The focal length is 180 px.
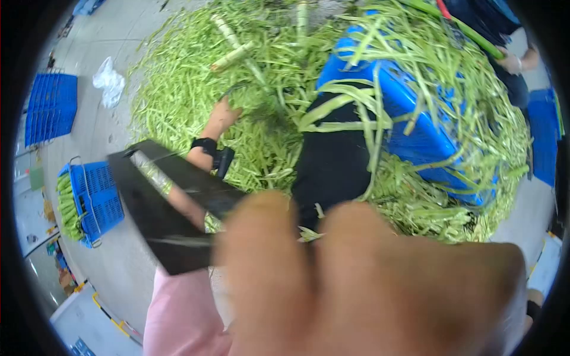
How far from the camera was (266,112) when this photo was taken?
56.8 cm

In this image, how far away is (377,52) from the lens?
0.222m

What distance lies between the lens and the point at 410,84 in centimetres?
23.7

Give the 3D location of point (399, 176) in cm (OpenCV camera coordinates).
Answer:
(34.0, -1.7, 50.7)

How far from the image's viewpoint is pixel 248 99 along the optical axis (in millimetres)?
591

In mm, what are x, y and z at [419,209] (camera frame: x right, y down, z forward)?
(403, 87, 471)

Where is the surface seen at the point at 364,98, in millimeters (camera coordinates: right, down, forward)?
(98, -114, 217)

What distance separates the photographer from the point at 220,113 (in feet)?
1.201

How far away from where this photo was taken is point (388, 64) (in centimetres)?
23.3

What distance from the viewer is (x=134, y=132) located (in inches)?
25.69

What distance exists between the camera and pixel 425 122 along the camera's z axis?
0.261 meters

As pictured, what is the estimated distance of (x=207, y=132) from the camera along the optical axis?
1.074 feet

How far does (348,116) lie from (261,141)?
38.8 cm

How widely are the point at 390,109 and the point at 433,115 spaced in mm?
87
